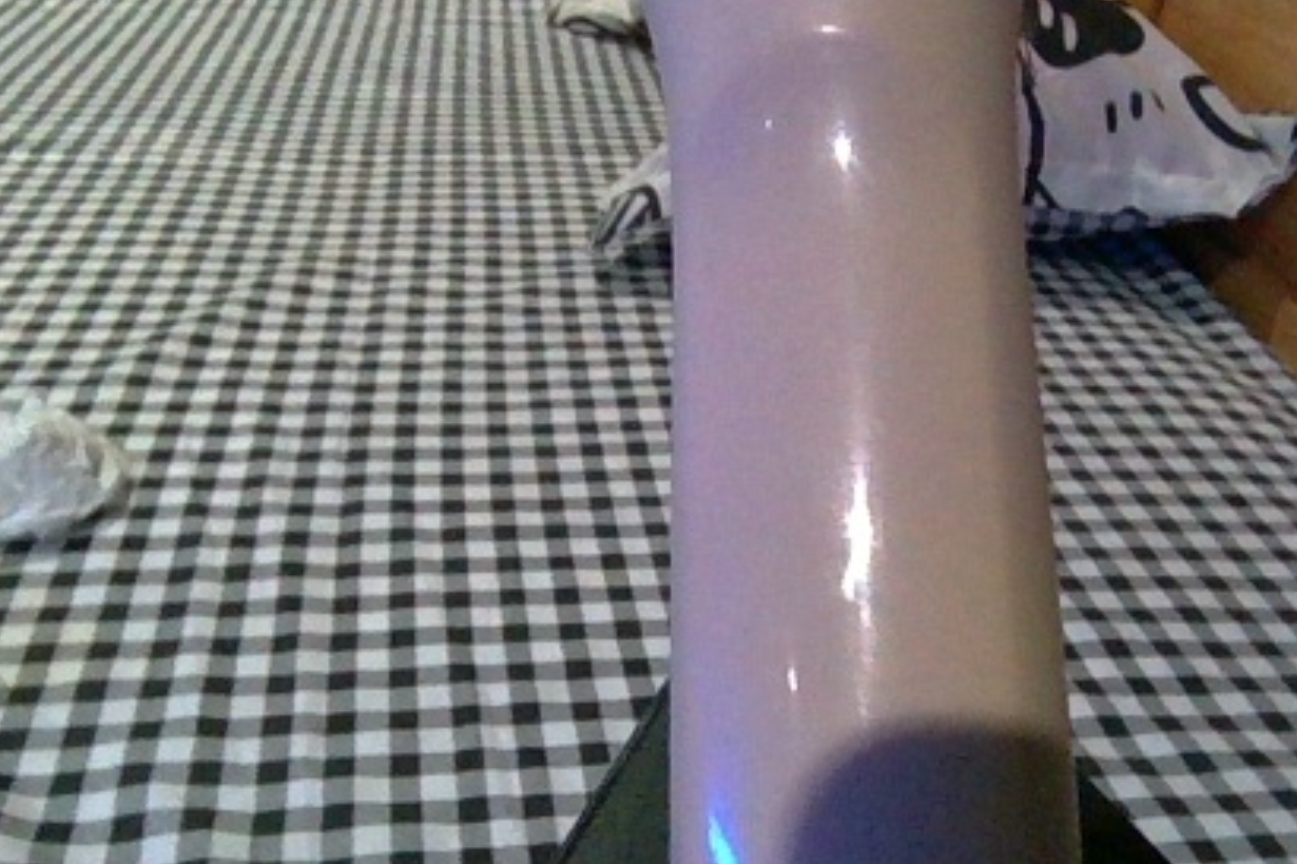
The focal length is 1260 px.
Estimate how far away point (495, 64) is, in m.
1.082
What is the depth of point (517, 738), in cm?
43.1
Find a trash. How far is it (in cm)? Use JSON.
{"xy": [45, 473], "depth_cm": 50.1}
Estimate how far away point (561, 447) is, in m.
0.587
